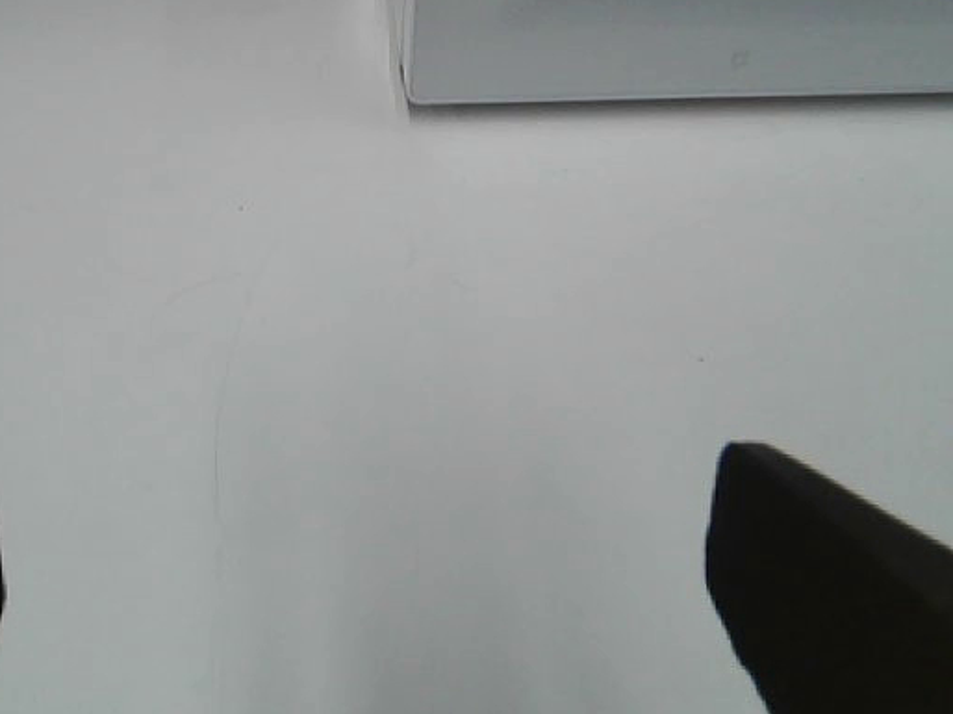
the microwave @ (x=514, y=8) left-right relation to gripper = right
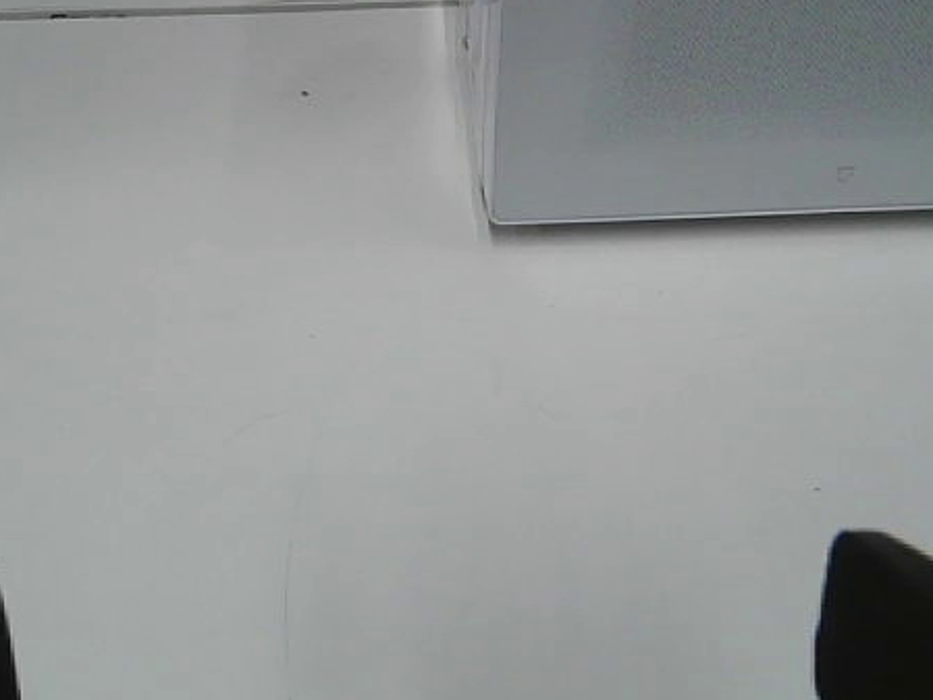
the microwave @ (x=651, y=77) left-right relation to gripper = right
